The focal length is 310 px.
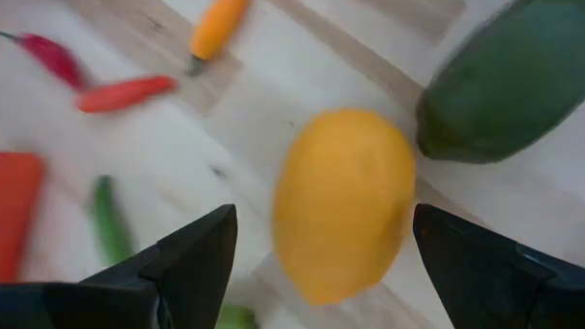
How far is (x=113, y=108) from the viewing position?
183mm

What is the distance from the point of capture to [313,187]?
4.63 inches

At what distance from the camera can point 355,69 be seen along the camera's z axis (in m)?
0.16

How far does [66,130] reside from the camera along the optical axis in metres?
0.20

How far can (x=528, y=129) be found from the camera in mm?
107

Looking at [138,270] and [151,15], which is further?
[151,15]

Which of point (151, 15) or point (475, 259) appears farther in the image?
point (151, 15)

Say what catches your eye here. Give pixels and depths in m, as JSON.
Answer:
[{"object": "worktop", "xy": [274, 105], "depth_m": 0.166}, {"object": "yellow lemon", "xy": [344, 203], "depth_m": 0.115}, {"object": "green cucumber", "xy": [515, 82], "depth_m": 0.104}]

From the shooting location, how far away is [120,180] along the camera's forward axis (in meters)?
0.19

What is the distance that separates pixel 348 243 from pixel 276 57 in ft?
0.34

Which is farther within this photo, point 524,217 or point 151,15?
point 151,15

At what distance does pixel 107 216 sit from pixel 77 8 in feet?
0.43

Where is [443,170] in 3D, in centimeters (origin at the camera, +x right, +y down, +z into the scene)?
(7.2, 0.3, 14.7)

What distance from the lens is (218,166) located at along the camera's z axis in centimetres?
17.4

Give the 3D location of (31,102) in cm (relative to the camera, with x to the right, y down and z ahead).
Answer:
(-17.0, -4.1, 20.2)

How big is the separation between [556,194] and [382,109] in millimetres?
86

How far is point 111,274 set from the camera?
0.06m

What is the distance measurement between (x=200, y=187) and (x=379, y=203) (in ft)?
0.34
